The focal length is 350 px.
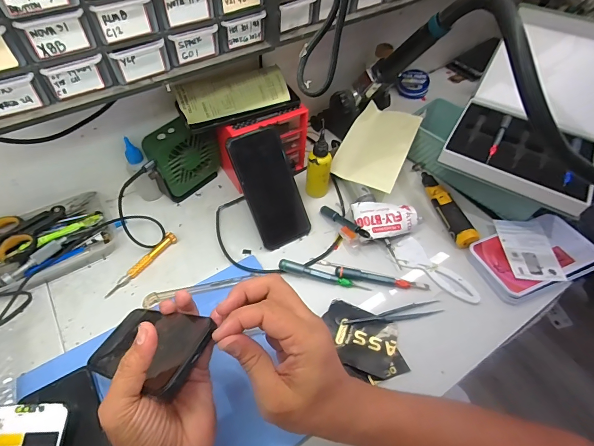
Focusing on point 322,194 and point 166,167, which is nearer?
point 166,167

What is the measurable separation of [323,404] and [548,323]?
1.31 meters

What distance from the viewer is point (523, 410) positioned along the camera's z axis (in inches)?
44.85

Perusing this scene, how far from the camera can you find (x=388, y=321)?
43.8 cm

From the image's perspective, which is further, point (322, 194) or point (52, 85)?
point (322, 194)

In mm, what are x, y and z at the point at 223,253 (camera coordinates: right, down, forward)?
(-104, 43, 489)

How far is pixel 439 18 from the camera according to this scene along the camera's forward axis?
0.44m

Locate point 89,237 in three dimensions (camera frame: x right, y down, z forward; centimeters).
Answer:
(-29.3, 2.0, 48.1)

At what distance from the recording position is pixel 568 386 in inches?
45.69

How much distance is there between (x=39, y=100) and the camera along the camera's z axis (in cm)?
29.4

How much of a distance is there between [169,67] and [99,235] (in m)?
0.28

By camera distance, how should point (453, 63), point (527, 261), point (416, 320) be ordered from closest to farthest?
1. point (416, 320)
2. point (527, 261)
3. point (453, 63)

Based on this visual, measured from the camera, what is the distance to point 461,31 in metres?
0.77

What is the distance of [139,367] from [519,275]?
0.47m

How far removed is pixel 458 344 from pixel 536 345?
3.304 feet

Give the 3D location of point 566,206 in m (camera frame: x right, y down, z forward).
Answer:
(0.345, -0.021, 0.455)

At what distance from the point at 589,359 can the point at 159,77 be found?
153.2cm

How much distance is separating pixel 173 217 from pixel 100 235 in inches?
4.07

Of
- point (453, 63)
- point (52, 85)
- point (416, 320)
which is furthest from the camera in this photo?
point (453, 63)

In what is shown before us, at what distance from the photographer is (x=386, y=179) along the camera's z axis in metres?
0.53

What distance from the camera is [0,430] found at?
0.32 m

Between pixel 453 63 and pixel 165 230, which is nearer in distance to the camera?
pixel 165 230

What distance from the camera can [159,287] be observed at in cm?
45.8
